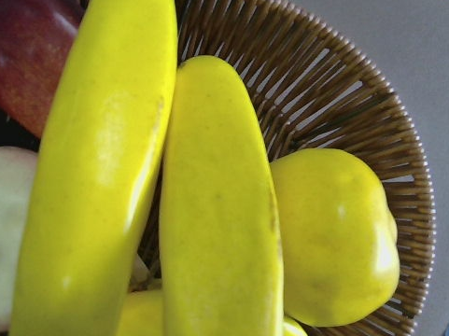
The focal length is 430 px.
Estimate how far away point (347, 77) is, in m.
0.20
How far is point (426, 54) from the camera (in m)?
0.24
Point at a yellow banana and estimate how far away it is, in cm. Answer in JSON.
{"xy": [220, 258], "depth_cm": 9.8}
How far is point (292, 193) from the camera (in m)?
0.18
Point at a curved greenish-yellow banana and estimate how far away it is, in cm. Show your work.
Position in the image: (103, 139)
Opposite edges: (37, 170), (152, 192)
Size in pixels = √((152 - 37)² + (192 - 170)²) = 117 px
Actual size ≈ 2.9 cm
Distance = focal length × actual size / size in pixels = 430 × 2.9 / 117 = 10.7 cm
